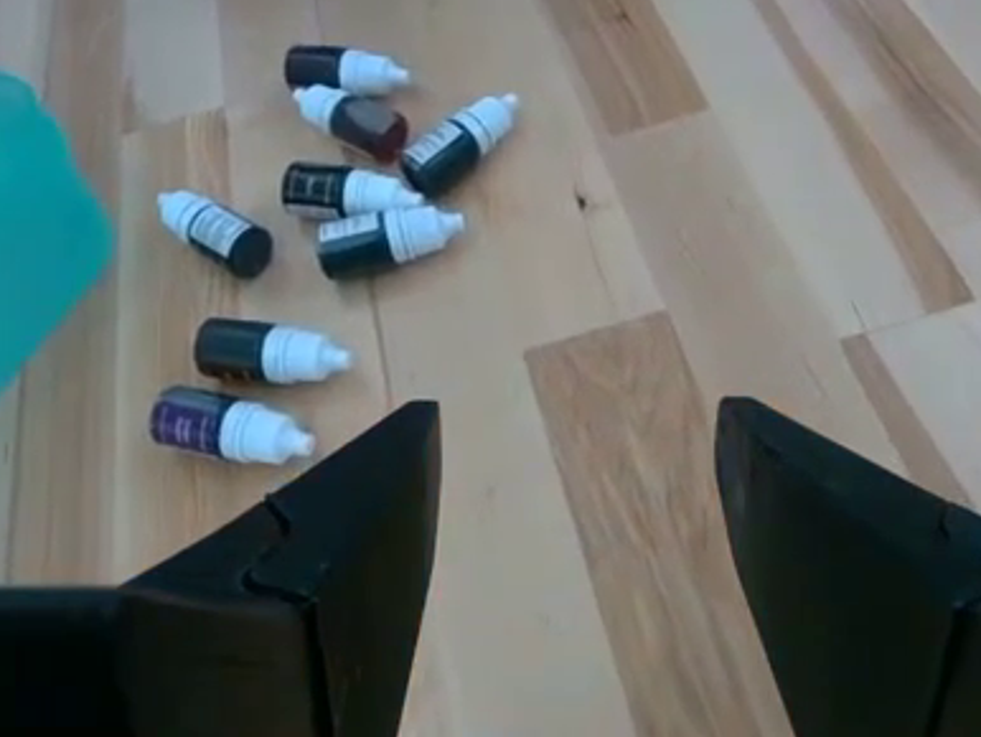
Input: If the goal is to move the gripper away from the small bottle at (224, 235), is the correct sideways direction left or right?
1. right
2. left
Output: 1
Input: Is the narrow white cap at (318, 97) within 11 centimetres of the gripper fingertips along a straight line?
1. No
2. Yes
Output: 1
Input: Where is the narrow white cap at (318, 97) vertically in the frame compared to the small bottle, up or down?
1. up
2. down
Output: 1
